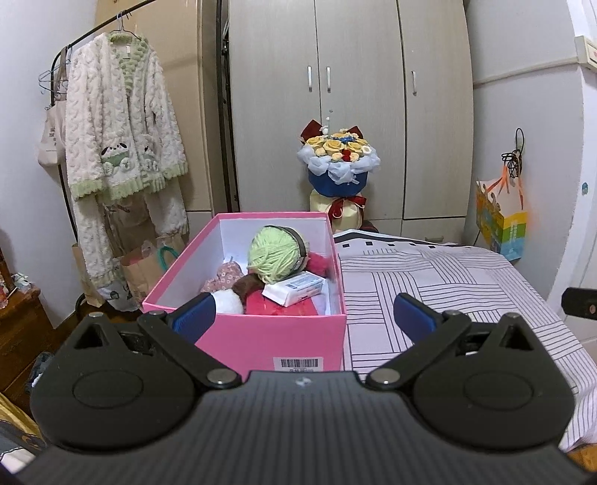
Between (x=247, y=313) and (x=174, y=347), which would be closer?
(x=174, y=347)

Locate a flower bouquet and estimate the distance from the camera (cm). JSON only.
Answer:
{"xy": [337, 164], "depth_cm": 82.1}

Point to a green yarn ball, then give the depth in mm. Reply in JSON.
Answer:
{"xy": [274, 259], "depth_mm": 362}

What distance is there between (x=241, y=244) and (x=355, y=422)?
1.616 feet

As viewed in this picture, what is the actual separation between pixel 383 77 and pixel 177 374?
3.828 feet

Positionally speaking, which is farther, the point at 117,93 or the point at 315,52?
the point at 315,52

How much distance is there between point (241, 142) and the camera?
1064 mm

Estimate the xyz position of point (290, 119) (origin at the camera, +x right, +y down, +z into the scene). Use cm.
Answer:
(-4.5, -43.4, 103.2)

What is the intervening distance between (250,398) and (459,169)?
51.15 inches

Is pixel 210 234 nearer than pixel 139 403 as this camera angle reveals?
No

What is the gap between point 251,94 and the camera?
99.4 centimetres

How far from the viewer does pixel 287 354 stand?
25.2 cm

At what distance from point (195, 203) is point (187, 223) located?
0.368 feet

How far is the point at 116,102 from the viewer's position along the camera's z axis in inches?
29.53

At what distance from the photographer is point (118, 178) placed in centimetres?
80.7

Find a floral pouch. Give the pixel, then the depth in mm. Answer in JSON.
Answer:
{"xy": [224, 278], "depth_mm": 377}

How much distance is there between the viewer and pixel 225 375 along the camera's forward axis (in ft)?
0.197

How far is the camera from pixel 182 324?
101mm

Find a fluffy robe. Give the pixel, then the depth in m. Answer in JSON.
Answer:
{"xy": [123, 123], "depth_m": 0.797}

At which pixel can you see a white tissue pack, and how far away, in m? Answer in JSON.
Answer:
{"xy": [295, 288], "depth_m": 0.360}

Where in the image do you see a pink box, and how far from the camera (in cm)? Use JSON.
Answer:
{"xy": [284, 336], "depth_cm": 24.2}

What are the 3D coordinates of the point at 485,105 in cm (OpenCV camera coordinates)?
(80.7, -54.5, 93.2)

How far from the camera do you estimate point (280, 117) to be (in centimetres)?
102.9
